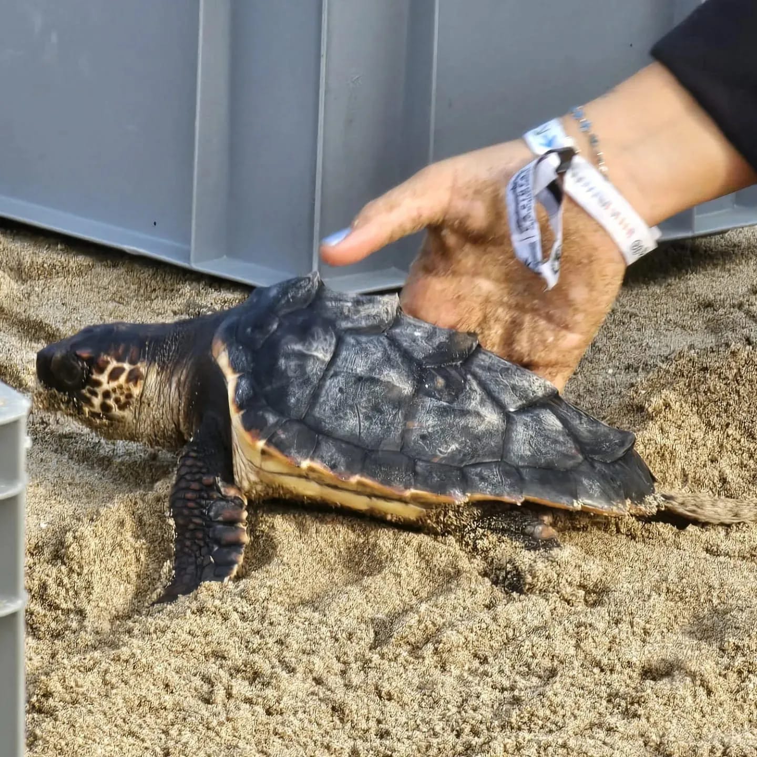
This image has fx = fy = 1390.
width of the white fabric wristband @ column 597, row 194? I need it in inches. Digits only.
0.6
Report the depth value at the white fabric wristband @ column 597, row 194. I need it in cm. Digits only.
56.1
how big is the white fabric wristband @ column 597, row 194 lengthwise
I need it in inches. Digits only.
2.7
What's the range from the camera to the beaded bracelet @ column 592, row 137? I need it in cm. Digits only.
56.7
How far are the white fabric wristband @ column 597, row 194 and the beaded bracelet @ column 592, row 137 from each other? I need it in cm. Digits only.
2.5
